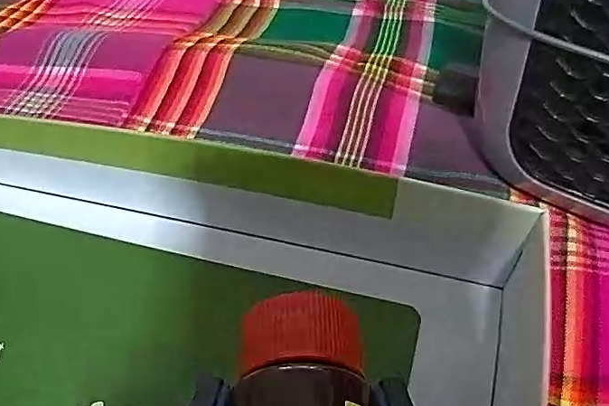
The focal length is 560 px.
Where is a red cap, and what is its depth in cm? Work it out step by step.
Position in the image: (306, 325)
Endpoints: (241, 333), (360, 333)
Span in pixels = 360 - 241 = 119 px
Physical span: about 2.5 cm
Distance from the camera = focal length * physical span / span in pixels = 560 * 2.5 / 119 = 11.8 cm
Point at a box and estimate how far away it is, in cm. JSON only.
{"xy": [60, 239], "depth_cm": 16.4}
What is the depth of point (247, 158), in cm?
13.8
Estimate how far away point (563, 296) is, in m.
0.15
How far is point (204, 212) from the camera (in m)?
0.16
